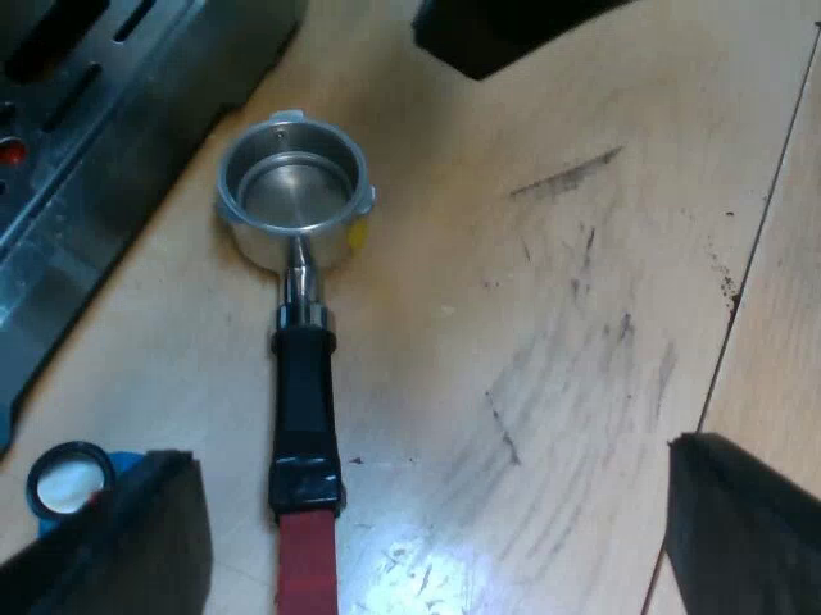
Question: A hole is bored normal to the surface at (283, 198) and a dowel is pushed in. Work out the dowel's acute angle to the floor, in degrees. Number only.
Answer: 84

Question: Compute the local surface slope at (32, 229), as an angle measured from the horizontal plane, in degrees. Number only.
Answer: 17

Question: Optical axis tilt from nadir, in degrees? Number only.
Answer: 27

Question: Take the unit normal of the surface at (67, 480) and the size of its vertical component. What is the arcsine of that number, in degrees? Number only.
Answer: 88

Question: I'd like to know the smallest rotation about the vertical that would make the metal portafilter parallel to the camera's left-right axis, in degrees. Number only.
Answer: 88

